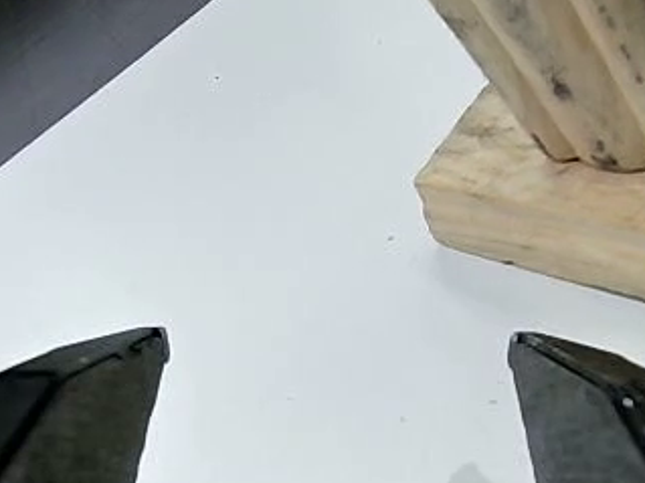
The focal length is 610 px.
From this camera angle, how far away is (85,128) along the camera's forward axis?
378 mm

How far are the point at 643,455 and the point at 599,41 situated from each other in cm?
8.1

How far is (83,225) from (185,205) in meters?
0.06

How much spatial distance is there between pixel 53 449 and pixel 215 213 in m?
0.20

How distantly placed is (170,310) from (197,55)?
19.2 centimetres

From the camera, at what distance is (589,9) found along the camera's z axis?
10.8 centimetres

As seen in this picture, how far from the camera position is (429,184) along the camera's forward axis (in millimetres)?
169

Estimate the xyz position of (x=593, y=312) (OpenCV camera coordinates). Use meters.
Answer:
(0.067, 0.017, 0.147)

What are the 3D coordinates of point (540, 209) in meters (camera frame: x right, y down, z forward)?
(0.052, -0.008, 0.144)

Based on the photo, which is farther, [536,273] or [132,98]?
[132,98]

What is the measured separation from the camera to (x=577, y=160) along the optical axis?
0.15 m

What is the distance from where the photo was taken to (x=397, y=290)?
0.593 feet

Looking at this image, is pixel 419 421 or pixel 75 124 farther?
pixel 75 124

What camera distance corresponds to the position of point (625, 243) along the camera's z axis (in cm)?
13.3

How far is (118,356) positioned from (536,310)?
109 millimetres

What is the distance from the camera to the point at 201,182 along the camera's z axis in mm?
278

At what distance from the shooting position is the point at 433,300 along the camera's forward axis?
17.2 cm

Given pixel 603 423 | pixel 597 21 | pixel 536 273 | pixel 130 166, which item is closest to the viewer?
pixel 603 423

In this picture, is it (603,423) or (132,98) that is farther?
(132,98)

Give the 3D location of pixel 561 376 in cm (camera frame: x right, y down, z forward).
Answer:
(3.2, 1.8, 8.0)

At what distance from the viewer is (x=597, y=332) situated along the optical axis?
5.60 inches

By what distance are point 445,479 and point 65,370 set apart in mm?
93

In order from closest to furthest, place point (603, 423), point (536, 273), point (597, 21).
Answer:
point (603, 423), point (597, 21), point (536, 273)
